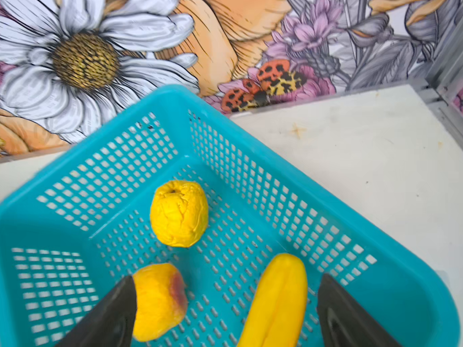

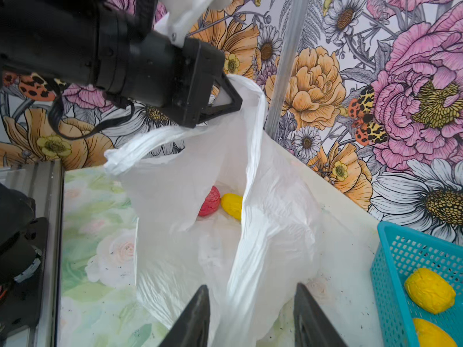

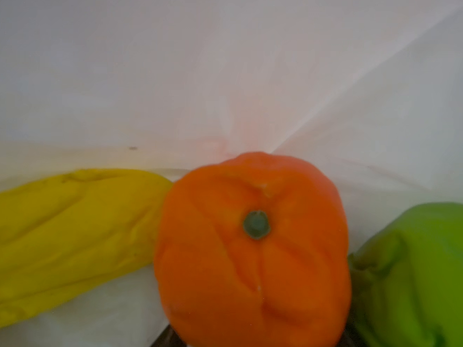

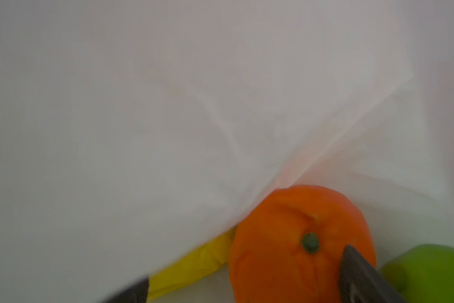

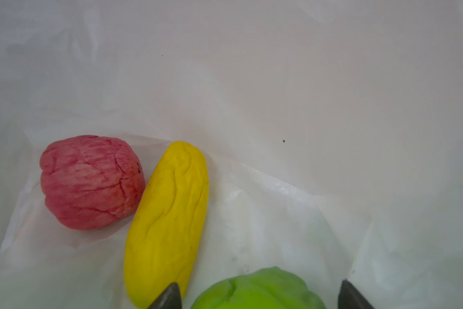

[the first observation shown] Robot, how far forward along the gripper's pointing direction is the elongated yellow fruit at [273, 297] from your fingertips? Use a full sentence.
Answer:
Depth-wise, along the approach, the elongated yellow fruit at [273, 297] lies in front of the fingers by 6.8 centimeters.
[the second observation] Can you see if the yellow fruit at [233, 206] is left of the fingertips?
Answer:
Yes.
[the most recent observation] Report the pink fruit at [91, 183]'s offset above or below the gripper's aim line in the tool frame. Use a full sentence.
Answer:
For the arm to point straight at the pink fruit at [91, 183], its up/down shift in the gripper's own frame is 0.6 centimeters up.
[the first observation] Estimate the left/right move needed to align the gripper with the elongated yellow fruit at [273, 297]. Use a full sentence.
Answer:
Measured left/right from the fingertips, the elongated yellow fruit at [273, 297] sits 4.5 centimeters to the right.
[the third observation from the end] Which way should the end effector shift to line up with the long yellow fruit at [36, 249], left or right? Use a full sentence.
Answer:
With the gripper as reference, the long yellow fruit at [36, 249] sits to the left.
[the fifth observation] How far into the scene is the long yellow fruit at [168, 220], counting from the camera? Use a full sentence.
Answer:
The distance from the camera to the long yellow fruit at [168, 220] comes out to 15.6 centimeters.
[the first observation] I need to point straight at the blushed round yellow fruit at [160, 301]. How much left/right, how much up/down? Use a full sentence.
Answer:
To center the blushed round yellow fruit at [160, 301] on the tool axis, the gripper moves 6.1 centimeters to the left and 12.0 centimeters down.
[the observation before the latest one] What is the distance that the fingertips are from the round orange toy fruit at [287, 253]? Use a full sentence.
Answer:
The round orange toy fruit at [287, 253] is located 2.1 centimeters from the end effector's fingertips.
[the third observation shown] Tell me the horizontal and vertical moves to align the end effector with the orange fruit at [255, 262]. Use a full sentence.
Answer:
You point straight at the orange fruit at [255, 262] after moving 0.0 centimeters to the right and 3.9 centimeters up.
